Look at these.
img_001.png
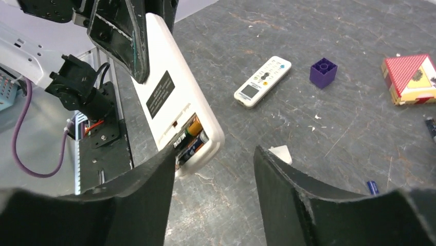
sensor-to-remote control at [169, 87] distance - 15.5 cm
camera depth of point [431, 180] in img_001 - 30.1 cm
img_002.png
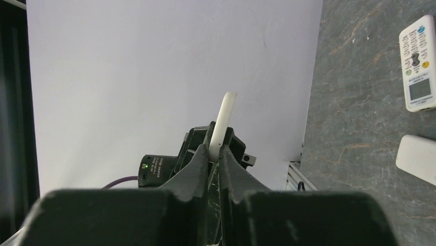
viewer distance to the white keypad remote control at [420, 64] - 30.7 cm
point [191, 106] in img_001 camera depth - 14.2 cm
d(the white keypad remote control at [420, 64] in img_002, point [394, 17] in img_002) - 13.2 cm
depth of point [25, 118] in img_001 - 62.1 cm
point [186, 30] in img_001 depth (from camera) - 63.9 cm
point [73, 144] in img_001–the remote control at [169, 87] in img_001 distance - 47.7 cm
